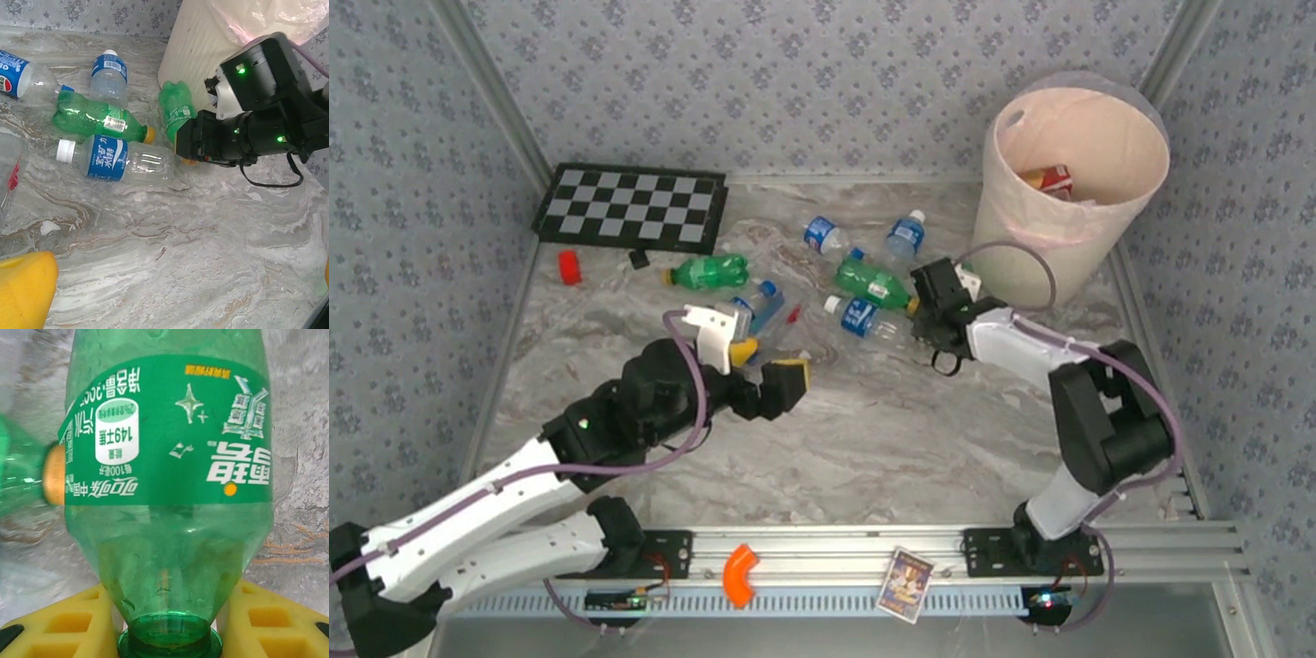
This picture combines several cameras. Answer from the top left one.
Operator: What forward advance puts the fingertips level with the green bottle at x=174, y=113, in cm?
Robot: 37.8
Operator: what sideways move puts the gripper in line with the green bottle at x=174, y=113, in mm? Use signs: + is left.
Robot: 26
